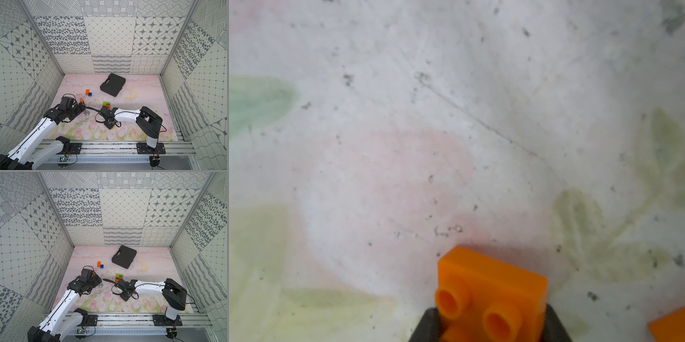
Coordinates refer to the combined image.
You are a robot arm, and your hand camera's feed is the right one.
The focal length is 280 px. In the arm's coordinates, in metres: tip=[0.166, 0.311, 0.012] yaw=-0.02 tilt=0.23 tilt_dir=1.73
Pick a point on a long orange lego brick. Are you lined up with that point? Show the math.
Long orange lego brick: at (493, 299)
Where the gripper would land: (486, 323)
Offset right in the image ≈ 0.003 m
Offset up in the image ≈ 0.019 m
Image right, in the arm's axes = (cos(yaw), sin(yaw)) = (cos(-0.02), sin(-0.02)) = (1.000, -0.020)
Image up, in the arm's axes = (-sin(yaw), cos(yaw)) = (0.020, 1.000)
Move = offset right × image right + offset up × image up = 0.003 × (1.000, -0.020) + 0.019 × (0.020, 1.000) = (0.003, 0.019) m
New position = tip + move = (0.166, 0.311) + (0.003, 0.019) = (0.169, 0.330) m
Length of the move = √(0.003² + 0.019²) = 0.019 m
Lined up (within 0.02 m)? 0.019 < 0.02, so yes
